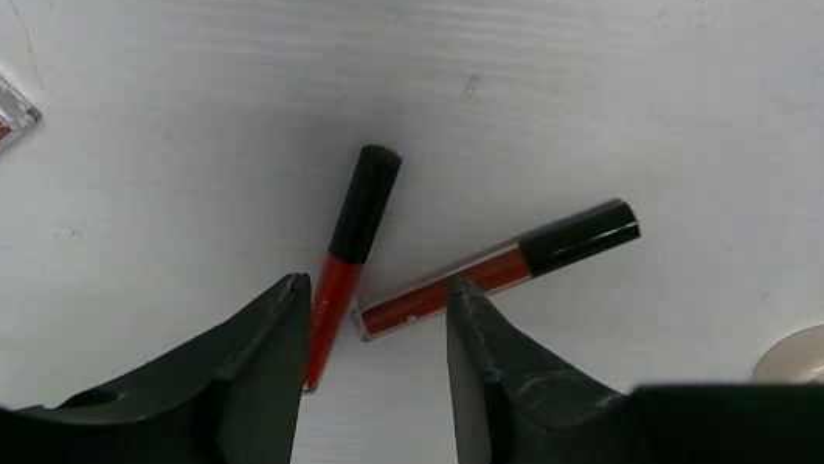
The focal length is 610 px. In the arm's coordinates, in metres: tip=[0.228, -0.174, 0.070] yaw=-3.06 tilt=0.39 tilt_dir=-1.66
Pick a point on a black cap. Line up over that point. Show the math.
Black cap: pixel (376, 168)
Where the gripper would land: (371, 196)
Offset right in the picture ≈ 0.002 m
Offset up in the picture ≈ 0.010 m
Picture right, in the arm's axes = (cos(yaw), sin(yaw)) = (cos(-3.06), sin(-3.06)) = (-0.997, -0.082)
Picture up, in the arm's axes = (-sin(yaw), cos(yaw)) = (0.082, -0.997)
Move = offset right · picture right + offset up · picture up = 0.002 · (-0.997, -0.082) + 0.010 · (0.082, -0.997) = (-0.001, -0.010) m
Goal = tip + move = (0.228, -0.174) + (-0.001, -0.010) = (0.227, -0.184) m
Length of the move = √((-0.001)² + (-0.010)²) = 0.010 m
Lined up to begin with (within 0.02 m)? 0.010 < 0.02, so yes
